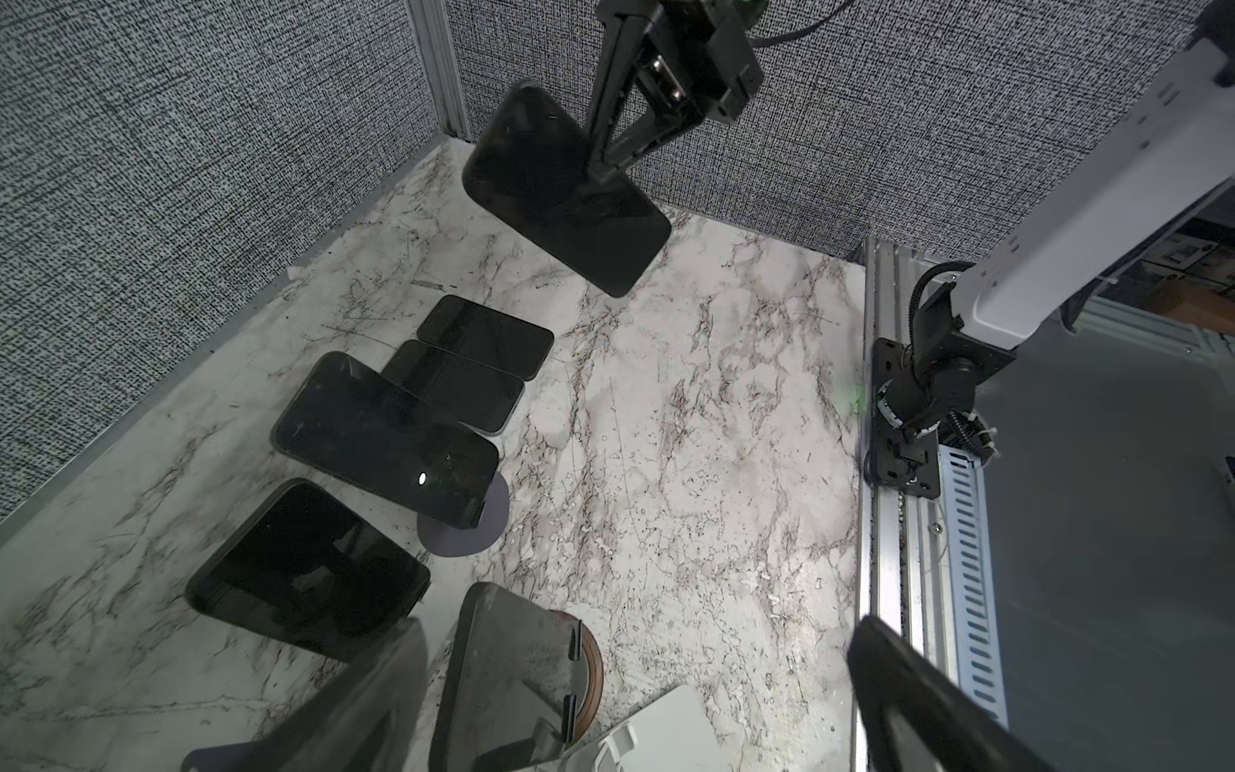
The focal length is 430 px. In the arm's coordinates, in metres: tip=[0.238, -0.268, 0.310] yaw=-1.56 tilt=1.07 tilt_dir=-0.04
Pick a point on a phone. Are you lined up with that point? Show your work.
Phone: pixel (354, 424)
Where the gripper would land, going straight down: (597, 697)
Offset right in the picture ~ -0.174 m
Offset up in the picture ~ 0.142 m
Picture right, in the arm's axes = (cos(yaw), sin(yaw)) = (cos(-1.56), sin(-1.56)) = (0.011, -1.000)
Picture up, in the arm's axes = (-sin(yaw), cos(yaw)) = (1.000, 0.011)
Move = offset right * picture right + offset up * picture up = -0.174 * (0.011, -1.000) + 0.142 * (1.000, 0.011) = (0.140, 0.176) m
New position = tip + move = (0.238, -0.268) + (0.140, 0.176) = (0.378, -0.092) m
Length of the move = sqrt(0.140**2 + 0.176**2) = 0.225 m
Lined up (within 0.02 m)? 0.225 >= 0.02, so no
